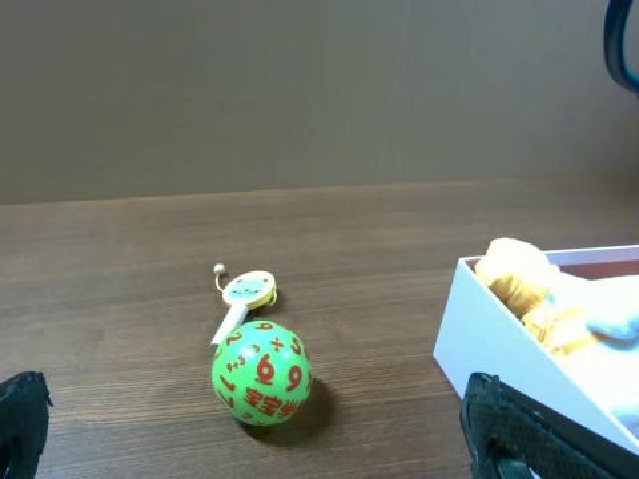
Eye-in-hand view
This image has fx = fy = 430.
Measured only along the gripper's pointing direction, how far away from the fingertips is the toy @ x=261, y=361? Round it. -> 13 cm
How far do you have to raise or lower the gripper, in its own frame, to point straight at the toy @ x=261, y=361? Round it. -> down: 11 cm
